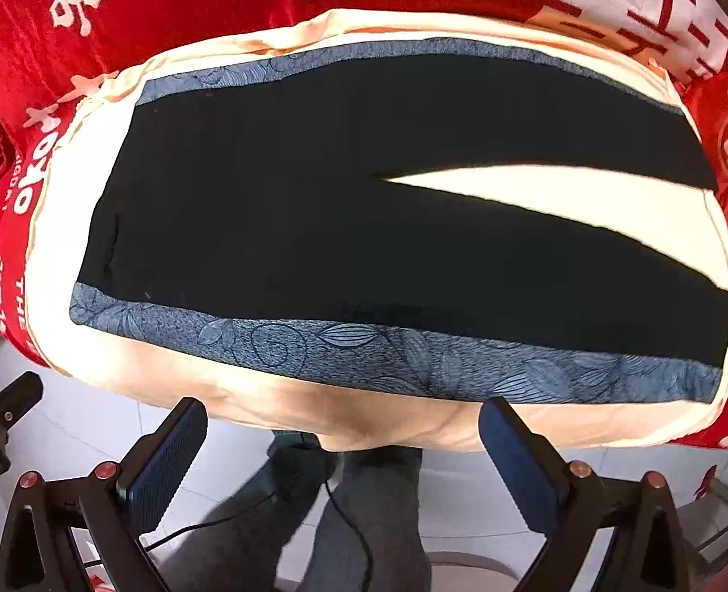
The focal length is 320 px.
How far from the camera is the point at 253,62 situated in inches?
12.58

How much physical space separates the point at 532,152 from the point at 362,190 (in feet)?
0.56

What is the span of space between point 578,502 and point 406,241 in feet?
0.76

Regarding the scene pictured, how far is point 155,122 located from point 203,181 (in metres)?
0.15

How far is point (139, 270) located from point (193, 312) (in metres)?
0.09

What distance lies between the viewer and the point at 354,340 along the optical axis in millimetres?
265

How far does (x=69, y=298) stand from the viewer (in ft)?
1.06

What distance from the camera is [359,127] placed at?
278 millimetres

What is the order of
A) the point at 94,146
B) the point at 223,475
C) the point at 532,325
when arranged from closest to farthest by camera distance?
the point at 532,325
the point at 94,146
the point at 223,475

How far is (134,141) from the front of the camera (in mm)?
313

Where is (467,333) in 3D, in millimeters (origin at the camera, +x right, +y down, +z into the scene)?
(84, 30, 254)

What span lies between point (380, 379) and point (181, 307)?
7.78 inches

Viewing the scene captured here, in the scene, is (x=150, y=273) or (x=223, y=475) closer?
(x=150, y=273)

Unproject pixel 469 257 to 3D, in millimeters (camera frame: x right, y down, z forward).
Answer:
(87, -32, 257)

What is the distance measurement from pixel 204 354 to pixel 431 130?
302 mm

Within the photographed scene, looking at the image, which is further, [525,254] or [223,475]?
[223,475]

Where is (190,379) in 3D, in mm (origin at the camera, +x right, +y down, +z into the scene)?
(-192, 92, 313)

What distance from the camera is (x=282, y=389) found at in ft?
0.97

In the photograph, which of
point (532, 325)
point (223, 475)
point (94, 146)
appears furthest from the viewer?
point (223, 475)

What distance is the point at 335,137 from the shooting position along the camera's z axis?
0.28m

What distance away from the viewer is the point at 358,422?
302 millimetres

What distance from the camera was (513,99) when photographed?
260 mm

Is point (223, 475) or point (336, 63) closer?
point (336, 63)
